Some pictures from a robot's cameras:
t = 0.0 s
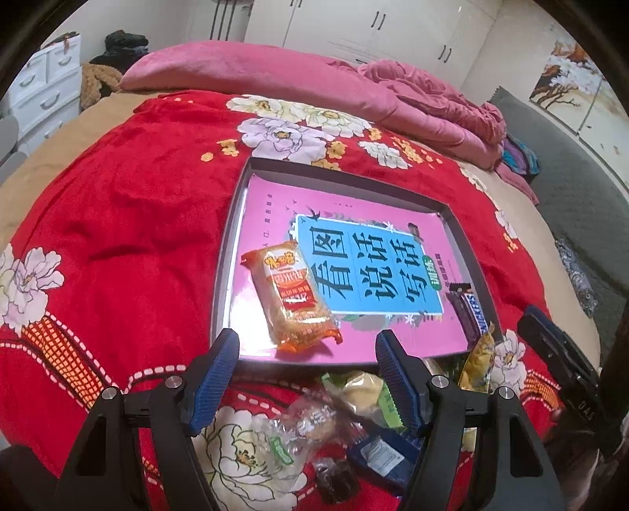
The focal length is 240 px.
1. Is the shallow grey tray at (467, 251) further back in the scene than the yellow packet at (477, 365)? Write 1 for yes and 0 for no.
1
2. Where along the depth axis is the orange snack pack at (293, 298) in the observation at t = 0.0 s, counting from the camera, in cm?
17.8 cm
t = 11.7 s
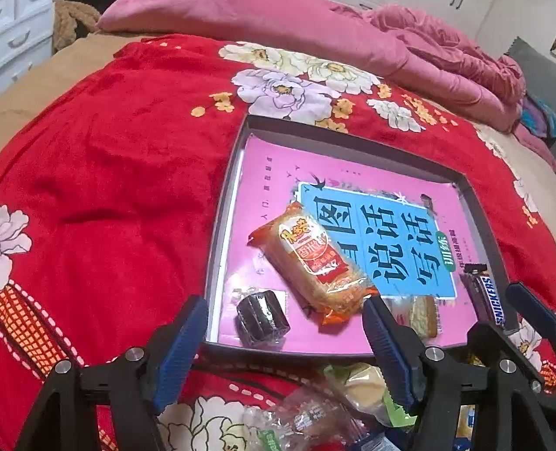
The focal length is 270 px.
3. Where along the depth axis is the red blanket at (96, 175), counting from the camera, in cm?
21.1 cm
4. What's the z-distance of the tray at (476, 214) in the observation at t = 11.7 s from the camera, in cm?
28.0 cm
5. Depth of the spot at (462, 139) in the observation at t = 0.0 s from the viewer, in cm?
63.4 cm
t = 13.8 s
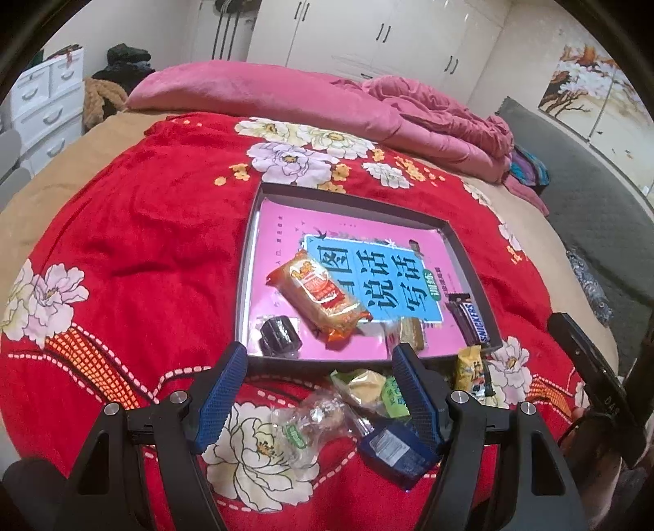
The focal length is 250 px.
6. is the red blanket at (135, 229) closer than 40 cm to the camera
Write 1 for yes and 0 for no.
1
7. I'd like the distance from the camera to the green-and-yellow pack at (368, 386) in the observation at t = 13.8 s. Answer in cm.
18.5 cm
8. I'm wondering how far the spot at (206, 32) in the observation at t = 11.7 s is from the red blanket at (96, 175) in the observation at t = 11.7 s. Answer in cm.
45.0 cm
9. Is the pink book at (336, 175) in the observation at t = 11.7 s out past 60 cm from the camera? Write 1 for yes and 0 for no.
0
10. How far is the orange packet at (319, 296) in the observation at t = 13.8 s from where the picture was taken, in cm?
22.8 cm
